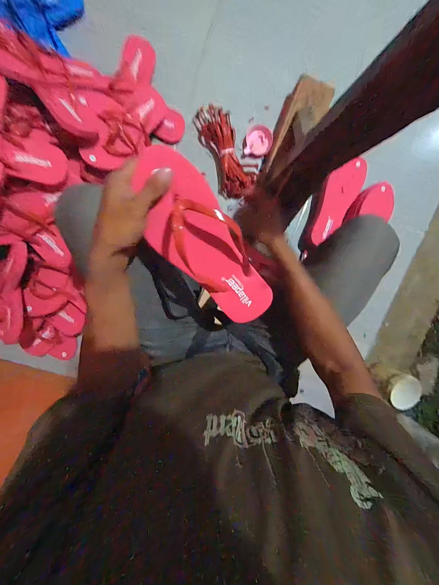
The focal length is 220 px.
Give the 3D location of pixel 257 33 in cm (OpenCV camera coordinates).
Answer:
(9.1, -61.7, 51.6)

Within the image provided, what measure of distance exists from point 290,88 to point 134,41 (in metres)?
0.388

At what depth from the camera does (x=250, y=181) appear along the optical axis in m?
0.578

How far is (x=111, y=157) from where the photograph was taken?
1.604 feet

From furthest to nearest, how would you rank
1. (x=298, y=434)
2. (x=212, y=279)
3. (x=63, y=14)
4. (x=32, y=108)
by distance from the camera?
(x=63, y=14) > (x=32, y=108) > (x=212, y=279) > (x=298, y=434)

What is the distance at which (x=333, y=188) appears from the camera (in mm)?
586

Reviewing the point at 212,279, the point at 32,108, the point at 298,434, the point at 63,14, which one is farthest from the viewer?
the point at 63,14

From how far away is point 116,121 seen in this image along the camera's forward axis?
0.479 metres

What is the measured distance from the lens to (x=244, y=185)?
57.5cm

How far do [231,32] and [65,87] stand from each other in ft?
1.350

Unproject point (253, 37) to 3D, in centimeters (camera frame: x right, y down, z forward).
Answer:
(8.1, -61.4, 52.2)

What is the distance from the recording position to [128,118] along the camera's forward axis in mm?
492

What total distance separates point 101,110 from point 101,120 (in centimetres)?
2.4

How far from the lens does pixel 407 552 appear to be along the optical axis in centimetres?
15.3

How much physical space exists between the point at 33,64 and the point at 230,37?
0.440 m

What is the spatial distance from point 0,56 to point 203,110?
38.0 cm

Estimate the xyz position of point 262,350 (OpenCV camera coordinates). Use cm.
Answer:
(8.5, 11.3, 42.5)

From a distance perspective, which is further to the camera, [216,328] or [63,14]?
[63,14]

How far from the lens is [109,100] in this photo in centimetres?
47.5

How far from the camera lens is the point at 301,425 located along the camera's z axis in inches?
9.46

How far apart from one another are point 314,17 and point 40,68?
570 millimetres

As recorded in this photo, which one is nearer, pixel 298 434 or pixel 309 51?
pixel 298 434

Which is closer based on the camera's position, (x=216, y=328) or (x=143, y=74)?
(x=216, y=328)
